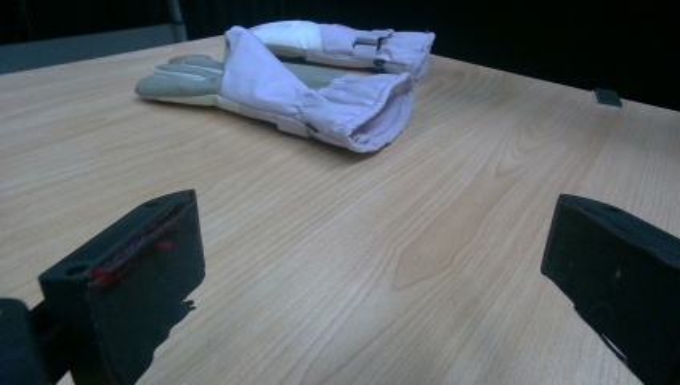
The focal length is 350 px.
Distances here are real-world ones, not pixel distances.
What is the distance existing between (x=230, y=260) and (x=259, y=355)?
5.3 centimetres

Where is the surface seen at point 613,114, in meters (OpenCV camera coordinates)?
(0.263, -0.075, 0.333)

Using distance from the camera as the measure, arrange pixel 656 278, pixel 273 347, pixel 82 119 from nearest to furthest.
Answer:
pixel 656 278
pixel 273 347
pixel 82 119

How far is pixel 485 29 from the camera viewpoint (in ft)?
1.49

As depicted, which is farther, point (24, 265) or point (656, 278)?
point (24, 265)

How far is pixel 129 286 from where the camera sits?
6.1cm

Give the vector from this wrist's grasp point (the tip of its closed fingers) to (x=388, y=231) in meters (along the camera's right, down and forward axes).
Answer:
(0.017, 0.014, 0.080)

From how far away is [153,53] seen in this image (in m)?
0.45

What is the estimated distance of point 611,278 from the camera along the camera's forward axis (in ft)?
0.23

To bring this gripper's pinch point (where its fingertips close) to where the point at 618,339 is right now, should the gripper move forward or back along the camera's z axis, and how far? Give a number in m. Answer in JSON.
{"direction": "back", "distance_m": 0.045}

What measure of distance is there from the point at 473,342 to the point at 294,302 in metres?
0.08

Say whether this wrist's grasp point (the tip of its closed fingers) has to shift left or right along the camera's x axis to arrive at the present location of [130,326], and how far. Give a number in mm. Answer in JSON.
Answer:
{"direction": "left", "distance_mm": 47}

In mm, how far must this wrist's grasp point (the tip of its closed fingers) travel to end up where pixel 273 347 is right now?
68

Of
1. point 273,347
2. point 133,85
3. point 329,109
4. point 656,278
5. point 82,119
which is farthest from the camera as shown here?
point 133,85

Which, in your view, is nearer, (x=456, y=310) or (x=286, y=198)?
(x=456, y=310)

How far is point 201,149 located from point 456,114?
0.741ft

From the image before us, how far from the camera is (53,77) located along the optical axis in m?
0.37

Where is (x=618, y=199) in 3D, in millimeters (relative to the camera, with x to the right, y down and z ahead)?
(181, 4, 224)

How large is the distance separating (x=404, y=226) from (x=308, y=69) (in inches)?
10.91

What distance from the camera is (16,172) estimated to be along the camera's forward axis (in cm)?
22.5

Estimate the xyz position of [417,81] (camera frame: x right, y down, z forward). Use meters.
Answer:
(0.088, -0.127, 0.395)

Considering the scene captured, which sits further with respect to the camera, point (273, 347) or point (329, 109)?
point (329, 109)

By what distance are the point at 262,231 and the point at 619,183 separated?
0.24m

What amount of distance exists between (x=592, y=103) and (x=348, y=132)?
0.29 meters

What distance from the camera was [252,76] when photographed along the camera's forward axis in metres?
0.28

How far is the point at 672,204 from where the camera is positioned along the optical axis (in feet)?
0.73

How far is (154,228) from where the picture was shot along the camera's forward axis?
70mm
